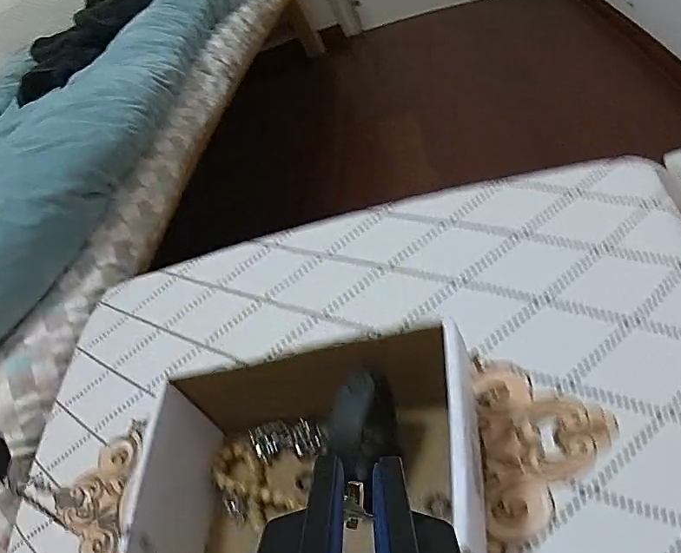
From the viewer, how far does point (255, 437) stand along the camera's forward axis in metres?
0.332

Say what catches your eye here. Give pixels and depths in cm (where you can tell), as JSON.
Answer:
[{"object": "black band", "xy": [361, 406]}, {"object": "teal blanket", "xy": [14, 163], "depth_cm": 58.1}, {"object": "gold bead bracelet", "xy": [248, 467]}, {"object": "chain", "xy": [40, 493]}, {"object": "white cardboard box", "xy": [461, 424], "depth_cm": 21.9}, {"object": "white diamond-patterned cloth", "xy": [622, 285], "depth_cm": 31.6}]

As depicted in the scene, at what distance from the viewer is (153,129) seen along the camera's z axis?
0.785 meters

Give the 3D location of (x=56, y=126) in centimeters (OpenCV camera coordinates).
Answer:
(-38.7, -21.4, 64.1)

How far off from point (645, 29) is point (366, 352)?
4.976 ft

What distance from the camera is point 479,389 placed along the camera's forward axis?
1.007 feet

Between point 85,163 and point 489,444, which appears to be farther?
point 85,163

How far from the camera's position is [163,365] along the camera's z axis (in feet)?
1.415

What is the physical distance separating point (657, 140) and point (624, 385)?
1.044 m

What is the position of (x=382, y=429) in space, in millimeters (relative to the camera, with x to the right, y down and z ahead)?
(22, 80, 274)

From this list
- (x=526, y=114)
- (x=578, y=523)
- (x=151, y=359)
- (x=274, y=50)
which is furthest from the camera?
(x=274, y=50)

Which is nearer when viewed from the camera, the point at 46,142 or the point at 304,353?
the point at 304,353

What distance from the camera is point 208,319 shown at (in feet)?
1.475

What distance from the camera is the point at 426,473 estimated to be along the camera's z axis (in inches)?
11.02

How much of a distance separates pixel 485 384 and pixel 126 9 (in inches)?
59.16

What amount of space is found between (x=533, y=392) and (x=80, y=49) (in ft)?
4.978

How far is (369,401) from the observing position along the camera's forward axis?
264 millimetres

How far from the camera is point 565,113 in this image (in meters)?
1.239
